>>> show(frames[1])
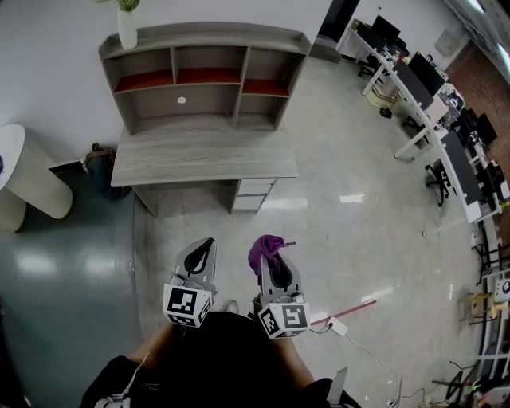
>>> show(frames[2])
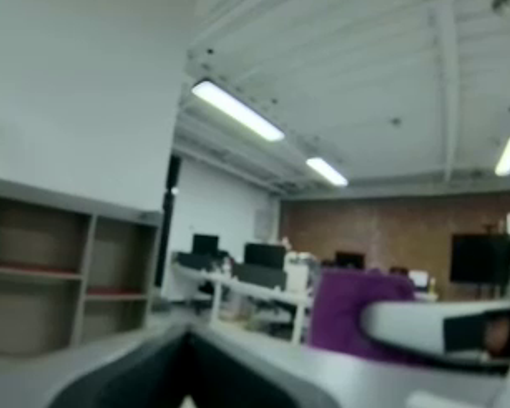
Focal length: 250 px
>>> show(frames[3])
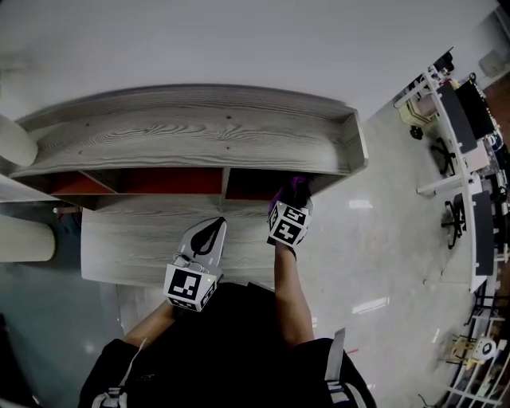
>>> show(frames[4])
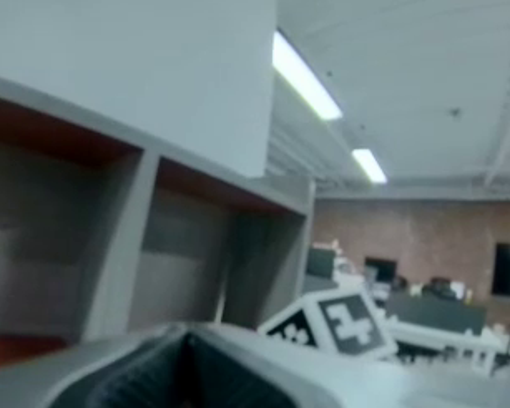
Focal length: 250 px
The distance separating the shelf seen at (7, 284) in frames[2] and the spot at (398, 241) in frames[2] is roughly 5464 millimetres.
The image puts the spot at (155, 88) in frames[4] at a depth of 314 millimetres.
